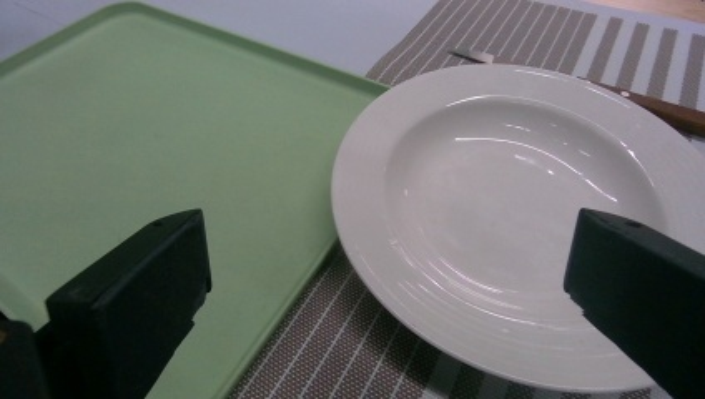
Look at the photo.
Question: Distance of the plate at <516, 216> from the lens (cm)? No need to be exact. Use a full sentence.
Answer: Measured from the camera, the plate at <516, 216> is 22cm away.

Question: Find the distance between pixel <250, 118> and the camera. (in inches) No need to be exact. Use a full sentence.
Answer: Pixel <250, 118> is at a depth of 12in.

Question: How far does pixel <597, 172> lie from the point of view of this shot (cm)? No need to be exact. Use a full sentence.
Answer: The range from the camera to pixel <597, 172> is 23cm.

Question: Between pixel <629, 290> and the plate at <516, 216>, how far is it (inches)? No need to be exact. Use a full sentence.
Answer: Going straight from the plate at <516, 216> to pixel <629, 290> covers 6in.

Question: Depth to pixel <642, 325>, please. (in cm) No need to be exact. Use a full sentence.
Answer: The distance between the lens and pixel <642, 325> is 7cm.

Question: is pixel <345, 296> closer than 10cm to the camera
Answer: nope

